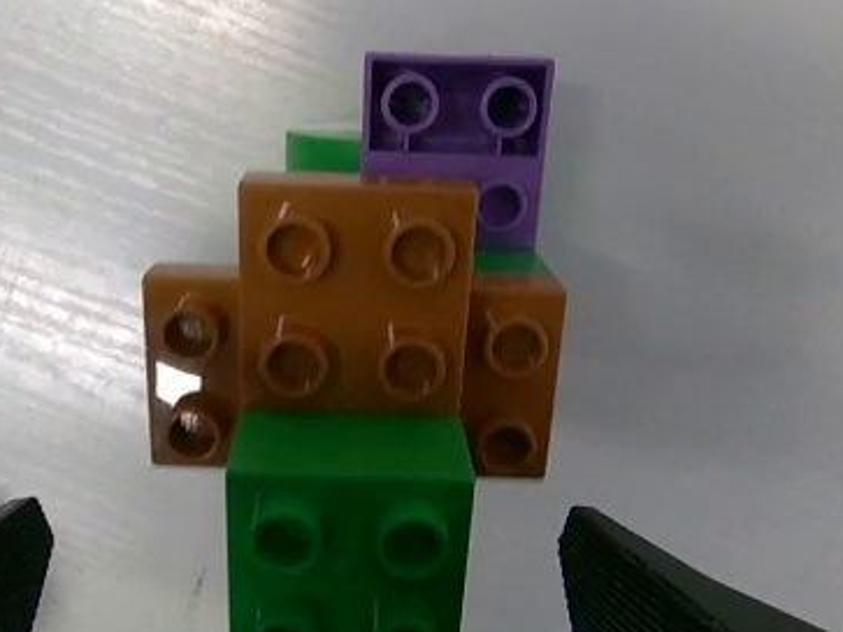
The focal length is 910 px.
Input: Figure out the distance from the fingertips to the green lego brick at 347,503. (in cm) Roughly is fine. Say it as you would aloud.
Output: four centimetres
